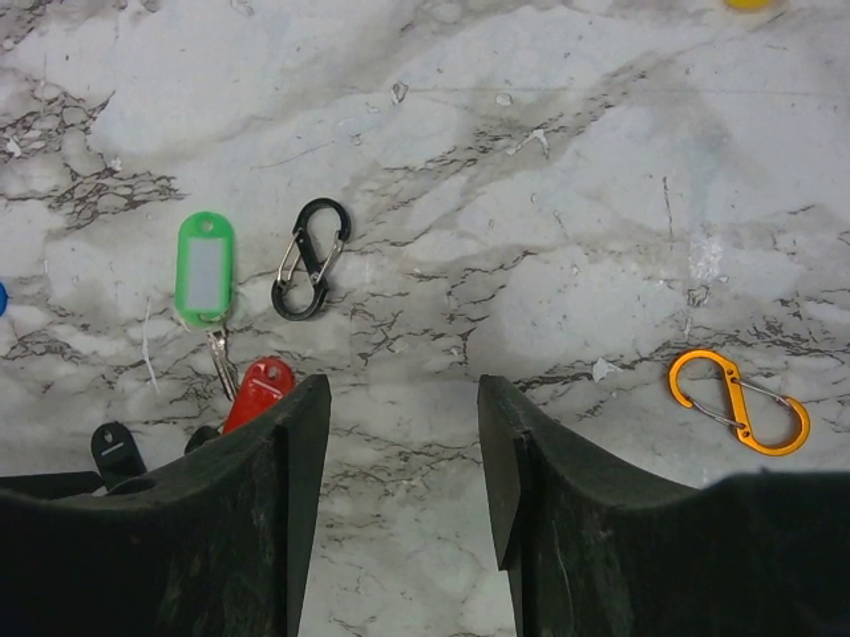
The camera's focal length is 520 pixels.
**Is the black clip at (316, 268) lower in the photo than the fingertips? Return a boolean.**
False.

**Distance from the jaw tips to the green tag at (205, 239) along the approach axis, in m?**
0.087 m.

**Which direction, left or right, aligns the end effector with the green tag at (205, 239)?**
Left.

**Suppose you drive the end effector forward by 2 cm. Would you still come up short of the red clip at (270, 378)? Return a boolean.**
True

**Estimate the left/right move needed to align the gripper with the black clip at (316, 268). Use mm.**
Left 37 mm.

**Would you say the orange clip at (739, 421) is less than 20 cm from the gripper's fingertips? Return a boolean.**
True

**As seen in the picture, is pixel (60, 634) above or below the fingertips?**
Below.

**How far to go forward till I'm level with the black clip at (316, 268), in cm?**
7.0 cm.

